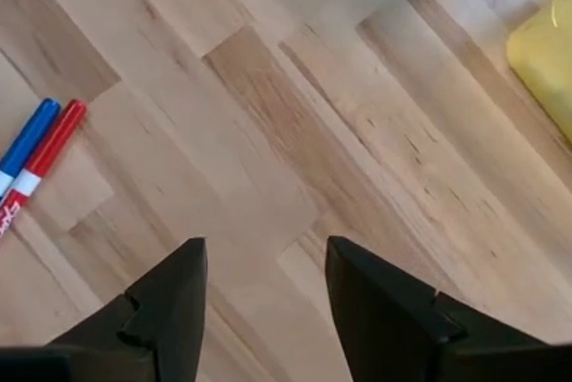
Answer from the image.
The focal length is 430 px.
Query: Would pulling the blue marker at x=43, y=119 to the left bring it closer to the centre of the photo?
[a] yes
[b] no
Result: b
Query: Relative to the blue marker at x=43, y=119, is the camera's pointing error a rightward one?
[a] yes
[b] no
Result: a
Query: From which side should air be blown at the red marker at x=52, y=145 to move it away from the photo's middle, left or right?
[a] right
[b] left
Result: a
